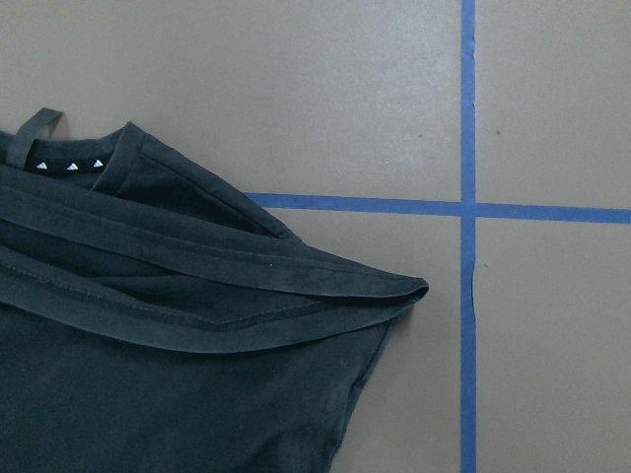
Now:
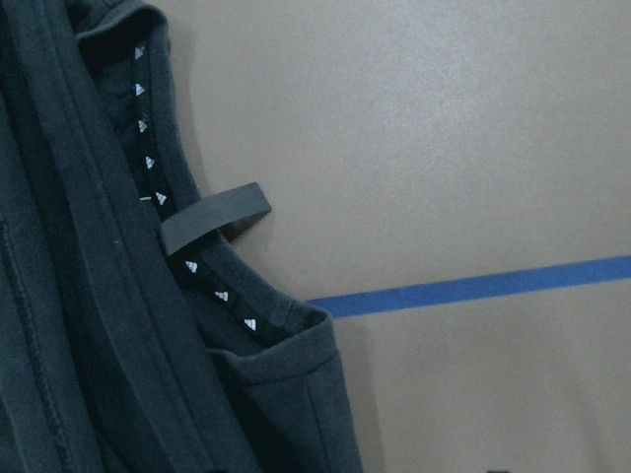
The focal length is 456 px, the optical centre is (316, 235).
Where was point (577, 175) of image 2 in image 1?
[295, 142]
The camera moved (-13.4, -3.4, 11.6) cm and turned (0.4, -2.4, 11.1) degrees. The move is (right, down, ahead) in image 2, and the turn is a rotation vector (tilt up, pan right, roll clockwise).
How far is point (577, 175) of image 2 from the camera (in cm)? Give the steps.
In image 1: (295, 142)
Lens distortion: small
Without the rotation = (295, 142) rotated by (-0.4, 2.4, -11.1) degrees = (297, 149)
Parallax in x = 297 - 577 = -280 px
Pixels from centre = 297 - 316 = -19 px
Depth = (focal length * move right - pixels from centre * move ahead) / parallax = (456 * (-13.4) - (-19) * 11.6) / (-280) = (-6110.4 - (-220.4)) / (-280) = -5890 / (-280) = 21.0 cm
